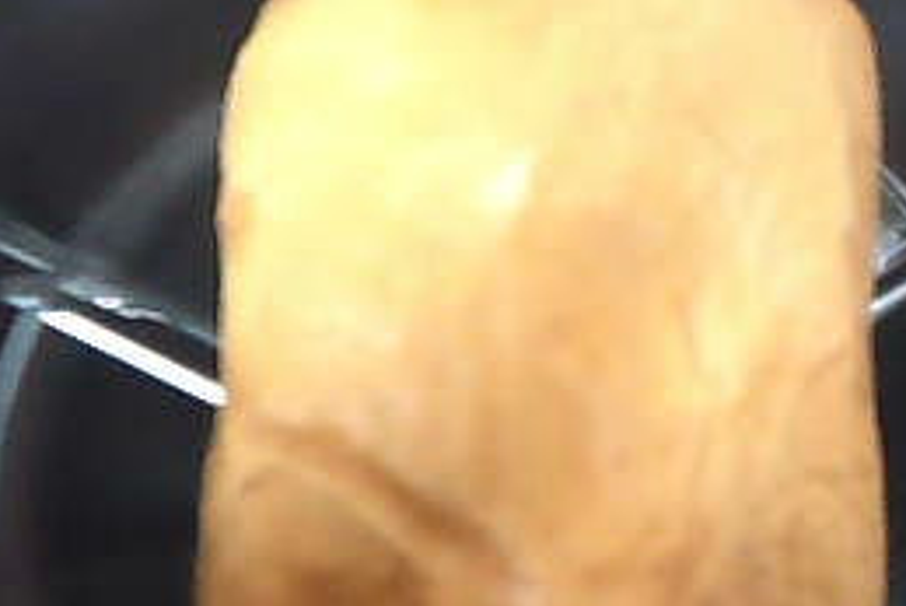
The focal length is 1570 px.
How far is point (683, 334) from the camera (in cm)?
9.8
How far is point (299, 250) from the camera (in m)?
0.10
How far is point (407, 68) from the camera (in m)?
0.10
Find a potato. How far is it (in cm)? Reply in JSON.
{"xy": [540, 506], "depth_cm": 9.4}
